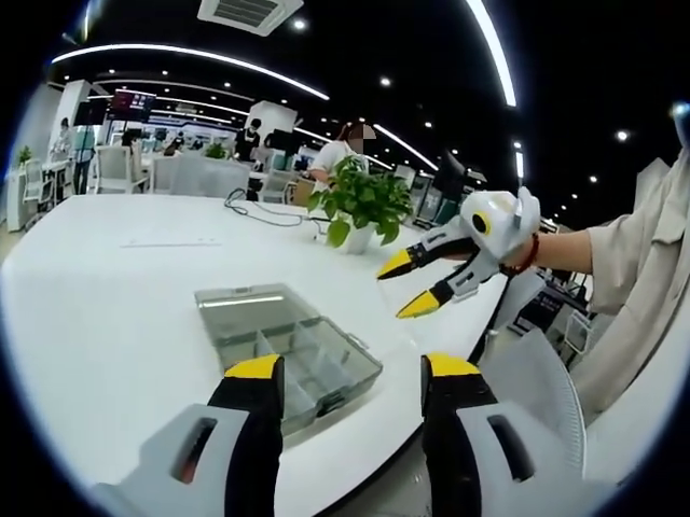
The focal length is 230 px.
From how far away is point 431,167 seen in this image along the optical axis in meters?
5.49

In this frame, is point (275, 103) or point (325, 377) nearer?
point (325, 377)

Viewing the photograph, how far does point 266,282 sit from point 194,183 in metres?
0.90

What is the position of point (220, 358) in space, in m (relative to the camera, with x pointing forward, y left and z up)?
(0.184, 0.130, -0.101)

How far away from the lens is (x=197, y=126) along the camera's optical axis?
13.561 feet

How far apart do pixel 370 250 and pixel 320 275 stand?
1.292ft

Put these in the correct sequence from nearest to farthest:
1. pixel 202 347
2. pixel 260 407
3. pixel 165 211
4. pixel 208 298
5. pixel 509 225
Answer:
1. pixel 260 407
2. pixel 509 225
3. pixel 202 347
4. pixel 208 298
5. pixel 165 211

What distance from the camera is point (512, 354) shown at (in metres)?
0.24

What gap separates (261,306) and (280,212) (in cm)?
81.7

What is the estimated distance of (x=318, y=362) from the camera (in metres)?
0.25

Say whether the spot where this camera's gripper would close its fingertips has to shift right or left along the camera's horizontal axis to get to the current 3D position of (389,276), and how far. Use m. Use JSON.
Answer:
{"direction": "right", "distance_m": 0.044}

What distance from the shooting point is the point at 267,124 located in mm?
4451

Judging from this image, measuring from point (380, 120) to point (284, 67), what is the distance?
2569 mm

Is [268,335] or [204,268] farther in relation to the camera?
[204,268]

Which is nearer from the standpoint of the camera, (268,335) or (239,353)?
(239,353)

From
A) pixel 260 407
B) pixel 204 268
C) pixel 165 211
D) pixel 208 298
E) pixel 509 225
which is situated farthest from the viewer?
pixel 165 211

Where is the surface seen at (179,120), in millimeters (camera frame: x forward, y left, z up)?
(3749, 4379, 3524)

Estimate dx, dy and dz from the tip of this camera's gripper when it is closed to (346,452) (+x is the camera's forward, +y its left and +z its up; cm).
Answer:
(5.0, 0.8, -13.8)

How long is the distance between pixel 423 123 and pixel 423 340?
515.5 cm

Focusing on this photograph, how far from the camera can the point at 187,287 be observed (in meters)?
0.32

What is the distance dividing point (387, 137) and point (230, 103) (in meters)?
4.22

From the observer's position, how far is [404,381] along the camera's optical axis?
290 millimetres

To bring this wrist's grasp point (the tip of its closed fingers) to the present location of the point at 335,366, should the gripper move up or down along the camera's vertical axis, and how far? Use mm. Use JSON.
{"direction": "down", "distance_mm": 58}

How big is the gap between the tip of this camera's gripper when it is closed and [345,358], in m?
0.18

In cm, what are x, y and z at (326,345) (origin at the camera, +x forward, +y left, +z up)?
(30.0, 3.4, -12.2)

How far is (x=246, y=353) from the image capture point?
23.4 cm

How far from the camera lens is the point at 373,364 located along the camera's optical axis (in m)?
0.25
